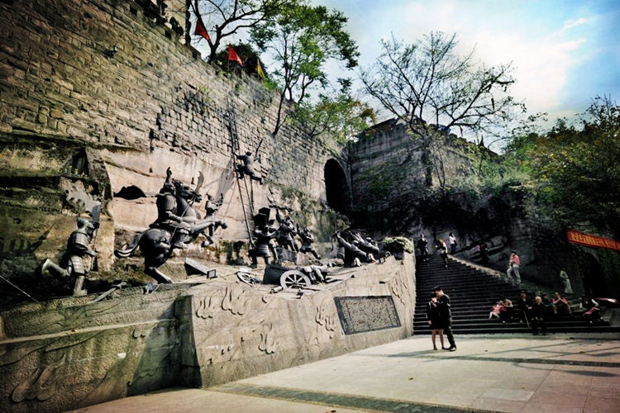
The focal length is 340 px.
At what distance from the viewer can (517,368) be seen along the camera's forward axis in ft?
14.9

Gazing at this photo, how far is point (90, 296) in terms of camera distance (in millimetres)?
4133

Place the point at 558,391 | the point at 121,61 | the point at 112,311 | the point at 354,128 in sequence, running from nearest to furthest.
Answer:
1. the point at 558,391
2. the point at 112,311
3. the point at 121,61
4. the point at 354,128

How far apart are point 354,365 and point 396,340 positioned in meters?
3.67

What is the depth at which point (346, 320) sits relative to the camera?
733 centimetres

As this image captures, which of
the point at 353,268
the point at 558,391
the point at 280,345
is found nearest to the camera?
the point at 558,391

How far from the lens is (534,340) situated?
743 centimetres

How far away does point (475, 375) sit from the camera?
4270 mm

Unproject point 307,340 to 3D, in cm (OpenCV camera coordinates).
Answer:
(-5, 239, 602)

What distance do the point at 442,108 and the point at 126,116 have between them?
18607mm

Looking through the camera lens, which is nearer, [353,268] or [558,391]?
[558,391]

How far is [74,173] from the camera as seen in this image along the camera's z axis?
786 centimetres

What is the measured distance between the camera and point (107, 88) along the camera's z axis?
1084 centimetres

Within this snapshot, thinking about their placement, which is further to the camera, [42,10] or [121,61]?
[121,61]

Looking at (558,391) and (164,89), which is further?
(164,89)

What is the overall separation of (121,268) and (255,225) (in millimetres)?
6911

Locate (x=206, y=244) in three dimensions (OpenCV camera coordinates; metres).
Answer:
(-3.25, 1.20, 10.59)

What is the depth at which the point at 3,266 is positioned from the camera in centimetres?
563

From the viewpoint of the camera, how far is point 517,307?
9.81m

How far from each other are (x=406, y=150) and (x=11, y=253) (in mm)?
23038

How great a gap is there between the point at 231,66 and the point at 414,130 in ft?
43.5

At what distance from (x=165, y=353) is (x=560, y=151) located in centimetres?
1488

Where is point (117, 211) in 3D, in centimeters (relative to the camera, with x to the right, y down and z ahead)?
(-544, 13, 957)
